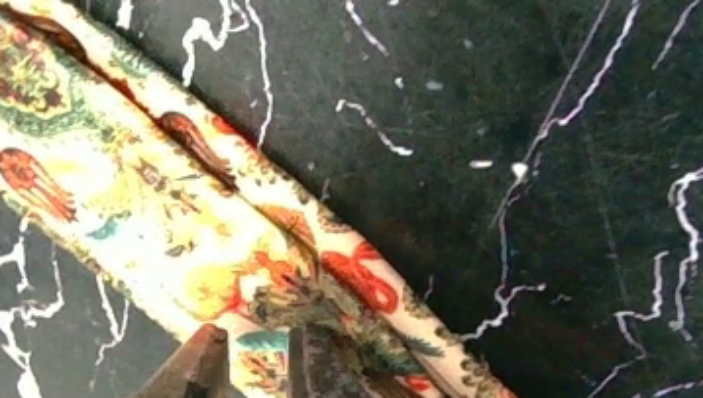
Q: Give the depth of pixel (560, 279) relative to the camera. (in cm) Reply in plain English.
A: Pixel (560, 279) lies at roughly 12.0 centimeters from the camera.
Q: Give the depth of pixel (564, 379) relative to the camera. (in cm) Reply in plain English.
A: Pixel (564, 379) lies at roughly 12.9 centimeters from the camera.
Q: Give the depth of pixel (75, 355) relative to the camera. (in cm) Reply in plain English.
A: Pixel (75, 355) lies at roughly 20.9 centimeters from the camera.
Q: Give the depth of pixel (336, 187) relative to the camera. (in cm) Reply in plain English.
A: Pixel (336, 187) lies at roughly 13.4 centimeters from the camera.
